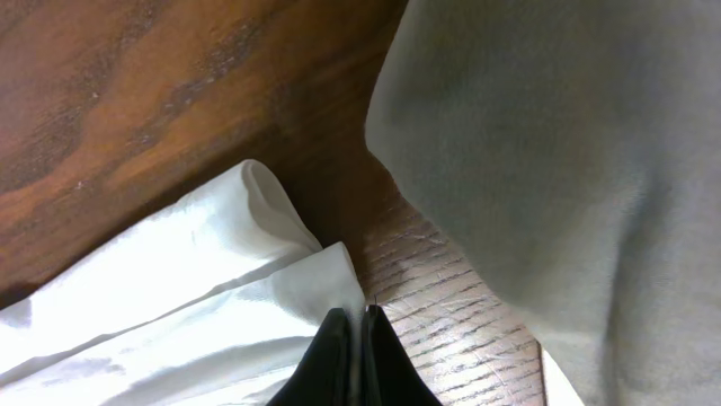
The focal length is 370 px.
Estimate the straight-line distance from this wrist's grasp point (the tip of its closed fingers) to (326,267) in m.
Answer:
0.020

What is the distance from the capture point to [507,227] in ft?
0.246

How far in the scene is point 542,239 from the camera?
0.074 meters

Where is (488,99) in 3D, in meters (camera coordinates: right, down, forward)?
(0.024, -0.018, 0.066)

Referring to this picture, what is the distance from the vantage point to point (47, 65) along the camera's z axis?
0.112 metres

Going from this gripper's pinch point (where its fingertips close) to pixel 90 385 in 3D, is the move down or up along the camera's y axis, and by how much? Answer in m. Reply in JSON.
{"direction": "down", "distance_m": 0.034}

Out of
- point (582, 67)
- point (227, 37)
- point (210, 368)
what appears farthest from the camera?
point (210, 368)

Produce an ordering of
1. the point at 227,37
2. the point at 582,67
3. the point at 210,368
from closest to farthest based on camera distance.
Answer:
the point at 582,67 < the point at 227,37 < the point at 210,368

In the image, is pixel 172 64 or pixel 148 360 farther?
pixel 148 360

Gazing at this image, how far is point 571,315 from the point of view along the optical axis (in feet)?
0.267

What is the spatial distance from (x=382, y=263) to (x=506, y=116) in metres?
0.064

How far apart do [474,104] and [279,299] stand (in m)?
0.078

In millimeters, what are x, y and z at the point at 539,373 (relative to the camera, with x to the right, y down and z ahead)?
(60, 57, 120)

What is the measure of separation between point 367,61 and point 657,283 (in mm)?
84

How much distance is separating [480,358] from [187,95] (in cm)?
12.5

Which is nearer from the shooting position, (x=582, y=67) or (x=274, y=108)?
(x=582, y=67)

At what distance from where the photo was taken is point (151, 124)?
0.113 m

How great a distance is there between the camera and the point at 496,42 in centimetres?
6.2

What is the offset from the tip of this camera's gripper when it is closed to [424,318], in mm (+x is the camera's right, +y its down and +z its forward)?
(22, 4, 25)

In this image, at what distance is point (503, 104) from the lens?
6.5 centimetres

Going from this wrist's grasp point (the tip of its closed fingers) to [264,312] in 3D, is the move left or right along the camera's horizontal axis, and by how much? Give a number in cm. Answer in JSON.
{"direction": "left", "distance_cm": 2.9}

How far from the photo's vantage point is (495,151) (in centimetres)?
6.9

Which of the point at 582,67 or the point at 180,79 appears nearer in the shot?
the point at 582,67

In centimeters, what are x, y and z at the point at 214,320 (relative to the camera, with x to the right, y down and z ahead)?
(-4.6, 3.9, 11.8)

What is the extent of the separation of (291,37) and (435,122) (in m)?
0.056

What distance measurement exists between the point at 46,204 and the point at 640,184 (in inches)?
6.55

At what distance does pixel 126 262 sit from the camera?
118mm
